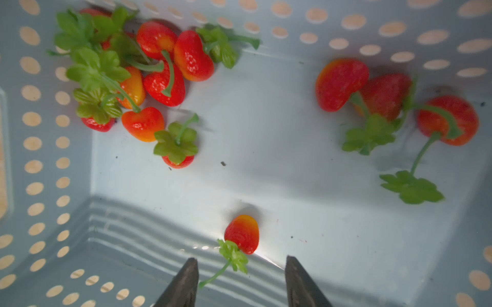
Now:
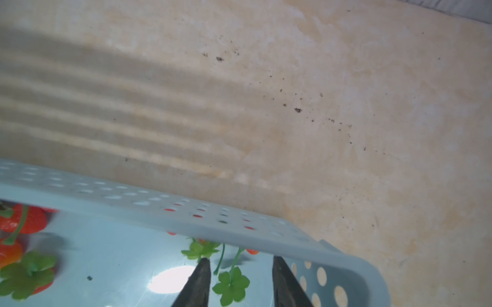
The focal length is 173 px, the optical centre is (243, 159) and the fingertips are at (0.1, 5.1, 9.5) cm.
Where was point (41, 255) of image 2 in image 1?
[183, 128]
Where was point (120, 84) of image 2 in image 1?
out of view
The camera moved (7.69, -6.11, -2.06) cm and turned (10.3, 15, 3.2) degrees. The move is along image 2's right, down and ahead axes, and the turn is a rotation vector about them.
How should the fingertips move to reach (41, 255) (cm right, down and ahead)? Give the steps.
Match in image 1: (183, 128)
Lens distortion: small, but non-square pixels can throw off triangulation
Depth ≈ 12.9 cm
Right of the camera ≈ -15.2 cm
Down from the camera ≈ 6.7 cm
From the fingertips = (right, down, depth) - fingertips = (-15.2, 6.7, 12.9) - (0.1, 5.1, 9.5) = (-15.3, 1.6, 3.4) cm
Would closing now pinch that exact spot? no
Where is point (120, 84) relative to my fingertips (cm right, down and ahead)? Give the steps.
Match in image 1: out of view, so can't triangulate
Depth ≈ 14.3 cm
Right of the camera ≈ -10.2 cm
Down from the camera ≈ -5.8 cm
From the fingertips = (right, down, depth) - fingertips = (-10.2, -5.8, 14.3) - (0.1, 5.1, 9.5) = (-10.3, -10.9, 4.8) cm
Would closing now pinch that exact spot? no
